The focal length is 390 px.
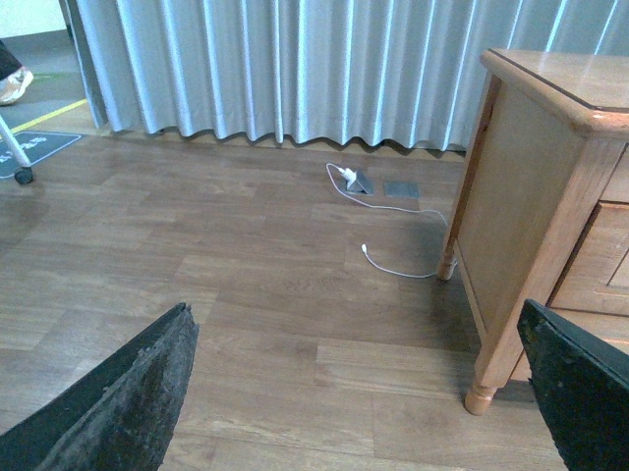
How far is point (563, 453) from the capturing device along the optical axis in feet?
0.277

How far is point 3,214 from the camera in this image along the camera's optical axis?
3.832 feet

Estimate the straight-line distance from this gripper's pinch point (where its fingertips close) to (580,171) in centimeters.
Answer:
40.6

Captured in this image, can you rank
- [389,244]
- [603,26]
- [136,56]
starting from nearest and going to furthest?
[389,244] → [603,26] → [136,56]

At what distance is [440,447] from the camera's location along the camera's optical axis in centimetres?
62.3

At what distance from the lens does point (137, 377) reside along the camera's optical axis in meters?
0.072

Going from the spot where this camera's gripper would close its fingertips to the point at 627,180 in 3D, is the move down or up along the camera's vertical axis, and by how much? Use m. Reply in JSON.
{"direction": "up", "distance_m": 0.081}

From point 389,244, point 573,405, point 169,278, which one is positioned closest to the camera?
point 573,405

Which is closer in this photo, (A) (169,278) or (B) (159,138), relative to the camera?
(A) (169,278)

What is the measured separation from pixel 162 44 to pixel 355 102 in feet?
2.576

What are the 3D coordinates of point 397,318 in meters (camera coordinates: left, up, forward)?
(-0.185, -0.173, 0.874)

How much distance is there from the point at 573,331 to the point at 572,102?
1.333ft

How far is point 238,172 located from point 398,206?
0.611m

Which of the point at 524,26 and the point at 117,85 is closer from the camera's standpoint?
the point at 524,26

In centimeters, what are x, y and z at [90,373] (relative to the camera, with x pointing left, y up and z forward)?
(4.1, -2.4, 7.0)

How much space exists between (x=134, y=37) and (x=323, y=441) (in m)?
1.561

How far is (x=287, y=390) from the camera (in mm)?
710

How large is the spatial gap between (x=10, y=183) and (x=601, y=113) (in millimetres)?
1631

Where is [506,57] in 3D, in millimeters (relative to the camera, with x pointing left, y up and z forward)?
(-305, 292, 617)

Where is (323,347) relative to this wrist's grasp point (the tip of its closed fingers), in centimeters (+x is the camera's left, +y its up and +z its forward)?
(-0.9, -19.9, 69.5)

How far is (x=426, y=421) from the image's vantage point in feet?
2.169

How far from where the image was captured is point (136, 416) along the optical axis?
2.86 inches

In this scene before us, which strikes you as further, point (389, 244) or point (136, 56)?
point (136, 56)

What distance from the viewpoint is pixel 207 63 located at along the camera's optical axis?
151.5cm

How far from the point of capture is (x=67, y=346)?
78.1 centimetres

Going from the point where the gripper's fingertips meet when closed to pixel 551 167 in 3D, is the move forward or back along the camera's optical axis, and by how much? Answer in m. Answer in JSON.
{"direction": "forward", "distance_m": 0.343}

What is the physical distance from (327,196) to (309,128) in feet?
1.575
